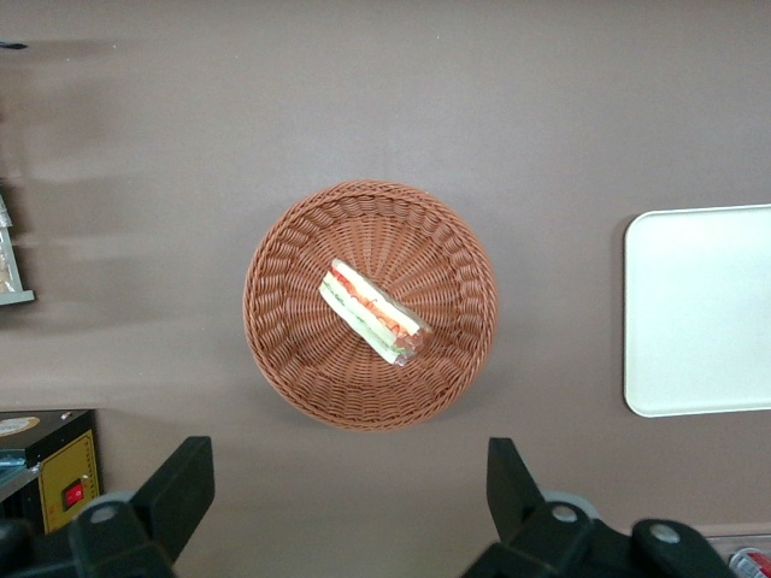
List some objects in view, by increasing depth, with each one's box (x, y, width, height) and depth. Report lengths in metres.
- wrapped sandwich: [319, 259, 113, 107], 0.484 m
- black and yellow box: [0, 409, 101, 124], 0.527 m
- brown wicker basket: [243, 181, 255, 249], 0.574 m
- white tray: [624, 205, 147, 212], 0.592 m

